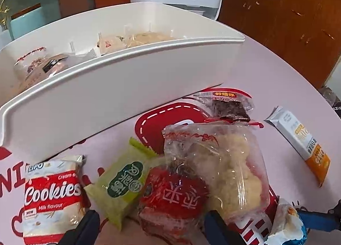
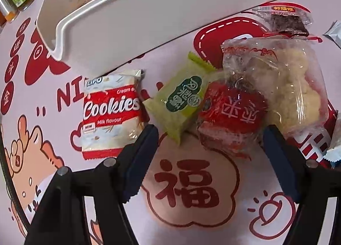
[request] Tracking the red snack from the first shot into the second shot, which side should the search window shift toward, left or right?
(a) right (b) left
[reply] a
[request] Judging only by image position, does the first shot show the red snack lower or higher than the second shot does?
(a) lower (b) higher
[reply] a
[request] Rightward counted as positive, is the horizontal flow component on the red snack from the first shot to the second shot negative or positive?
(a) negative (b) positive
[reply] b
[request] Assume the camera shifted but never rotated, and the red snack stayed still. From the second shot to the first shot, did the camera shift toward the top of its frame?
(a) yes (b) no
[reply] a
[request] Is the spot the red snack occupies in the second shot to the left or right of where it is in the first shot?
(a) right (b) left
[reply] a
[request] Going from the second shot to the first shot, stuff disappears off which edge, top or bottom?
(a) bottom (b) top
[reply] a
